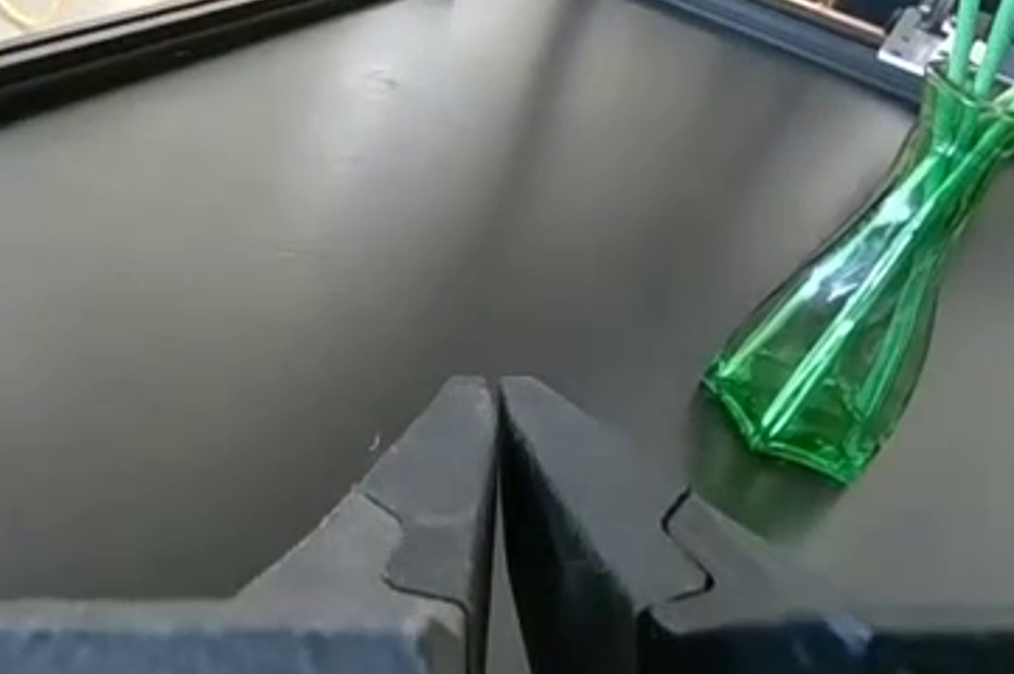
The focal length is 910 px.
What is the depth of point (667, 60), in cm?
58.8
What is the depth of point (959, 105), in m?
0.24
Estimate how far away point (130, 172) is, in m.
0.35
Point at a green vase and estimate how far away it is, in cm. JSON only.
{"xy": [815, 369], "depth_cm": 28.0}
